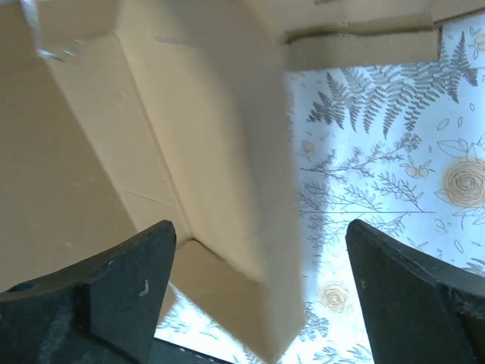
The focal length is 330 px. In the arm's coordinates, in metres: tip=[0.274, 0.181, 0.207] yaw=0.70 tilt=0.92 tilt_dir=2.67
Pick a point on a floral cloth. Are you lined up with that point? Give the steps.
Floral cloth: at (436, 144)
Going straight down, the gripper lands at: (355, 194)
Gap right in the image ~ 0.072 m
Gap up in the image ~ 0.049 m
Image right, in the arm's axes = (cos(yaw), sin(yaw)) = (cos(0.70), sin(0.70)) = (0.765, 0.644)
Image up, in the arm's axes = (-sin(yaw), cos(yaw)) = (-0.644, 0.765)
Move = gap right * image right + gap up * image up = 0.072 * (0.765, 0.644) + 0.049 * (-0.644, 0.765) = (0.024, 0.084) m
Goal = tip + move = (0.274, 0.181) + (0.024, 0.084) = (0.298, 0.265) m
Distance to move = sqrt(0.024**2 + 0.084**2) = 0.087 m
Lined up (within 0.02 m)? 0.087 >= 0.02, so no
